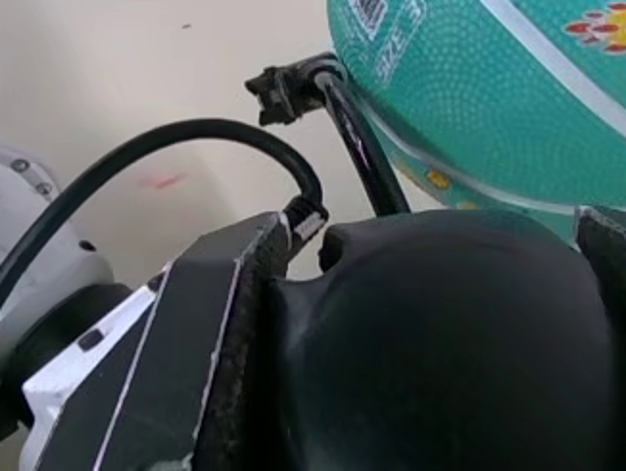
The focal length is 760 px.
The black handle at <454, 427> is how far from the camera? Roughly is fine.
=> 0.06 meters
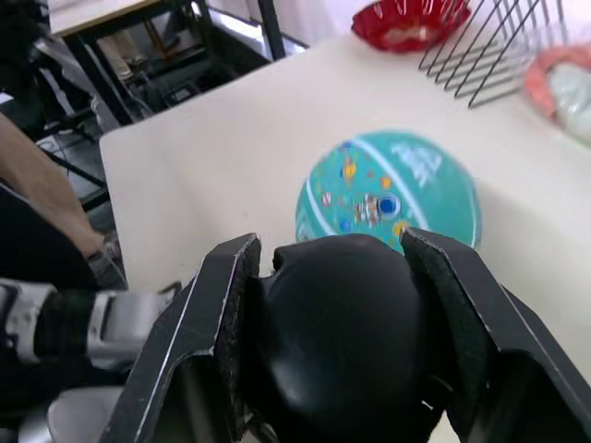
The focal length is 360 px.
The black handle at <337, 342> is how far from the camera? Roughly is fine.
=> 0.07 meters
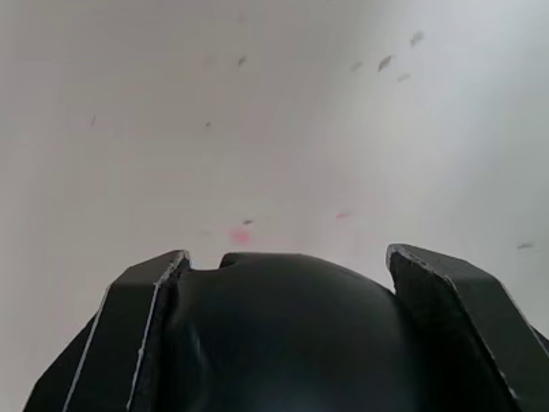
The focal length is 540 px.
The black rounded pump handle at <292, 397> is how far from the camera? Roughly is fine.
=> 0.06 meters
